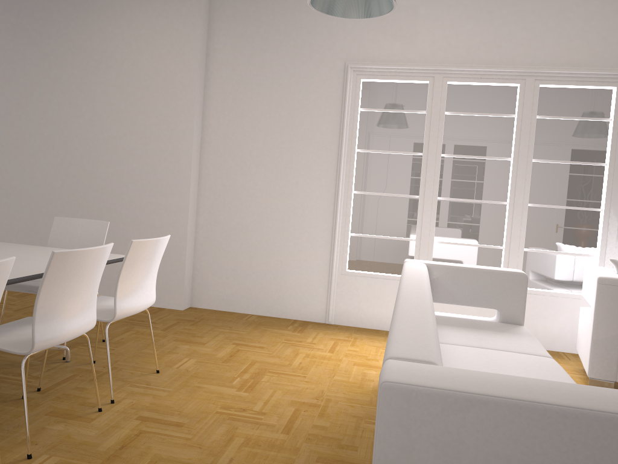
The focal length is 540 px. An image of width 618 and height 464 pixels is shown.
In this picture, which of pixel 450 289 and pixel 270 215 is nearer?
pixel 450 289

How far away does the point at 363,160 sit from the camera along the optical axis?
203 inches

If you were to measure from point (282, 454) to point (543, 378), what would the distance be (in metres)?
1.25

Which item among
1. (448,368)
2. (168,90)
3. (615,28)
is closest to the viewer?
(448,368)

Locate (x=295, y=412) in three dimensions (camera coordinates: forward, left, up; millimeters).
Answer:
(3070, 78, -1101)

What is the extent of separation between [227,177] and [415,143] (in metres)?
1.88

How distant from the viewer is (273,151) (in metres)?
5.28

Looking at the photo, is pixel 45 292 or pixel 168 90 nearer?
pixel 45 292

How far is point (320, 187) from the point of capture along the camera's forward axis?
5.20 m

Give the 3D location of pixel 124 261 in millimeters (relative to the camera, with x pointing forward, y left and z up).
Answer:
(3010, 1041, -228)

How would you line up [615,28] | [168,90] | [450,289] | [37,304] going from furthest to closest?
[168,90] → [615,28] → [450,289] → [37,304]

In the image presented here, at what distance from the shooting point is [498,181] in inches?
194

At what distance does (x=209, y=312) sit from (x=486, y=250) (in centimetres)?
275

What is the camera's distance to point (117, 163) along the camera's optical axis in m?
5.42

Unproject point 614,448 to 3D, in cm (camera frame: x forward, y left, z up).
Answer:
(113, -64, -48)

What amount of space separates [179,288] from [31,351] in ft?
9.68

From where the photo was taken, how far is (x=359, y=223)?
5192 millimetres

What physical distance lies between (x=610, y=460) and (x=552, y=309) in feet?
13.2

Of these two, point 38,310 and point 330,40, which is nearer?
point 38,310

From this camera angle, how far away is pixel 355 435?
284 centimetres

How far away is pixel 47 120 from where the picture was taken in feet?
18.2

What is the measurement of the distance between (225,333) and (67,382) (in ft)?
5.10

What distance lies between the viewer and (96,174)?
215 inches
